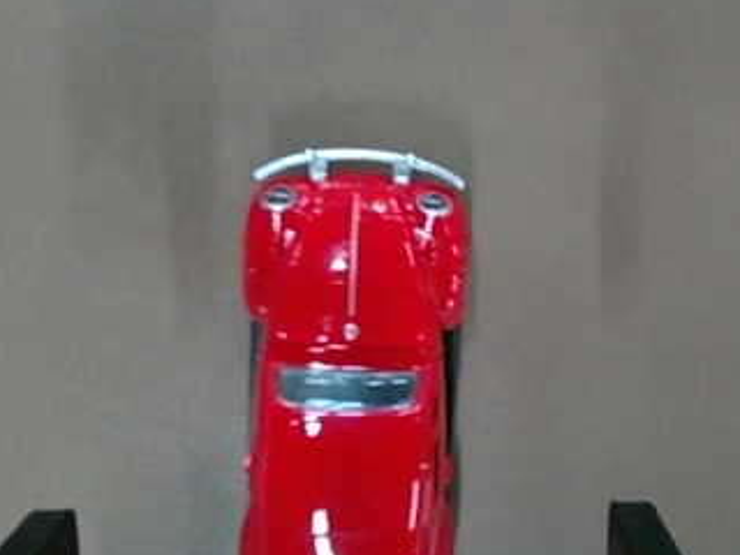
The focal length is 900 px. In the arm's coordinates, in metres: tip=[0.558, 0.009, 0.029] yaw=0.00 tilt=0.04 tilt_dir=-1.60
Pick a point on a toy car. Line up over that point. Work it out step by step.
Toy car: pixel (359, 232)
Where the gripper would land: (349, 519)
Error right in the image: about 0.003 m
Error up in the image: about 0.053 m
Image right, in the arm's axes = (cos(yaw), sin(yaw)) = (cos(0.00), sin(0.00)) = (1.000, 0.000)
Image up, in the arm's axes = (-sin(yaw), cos(yaw)) = (0.000, 1.000)
Move = error right * image right + error up * image up = 0.003 * (1.000, 0.000) + 0.053 * (0.000, 1.000) = (0.003, 0.053) m
Target = tip + move = (0.558, 0.009) + (0.003, 0.053) = (0.561, 0.062) m
Distance to move = sqrt(0.003^2 + 0.053^2) = 0.053 m
Lined up before the move (within 0.02 m)? 0.053 >= 0.02, so no
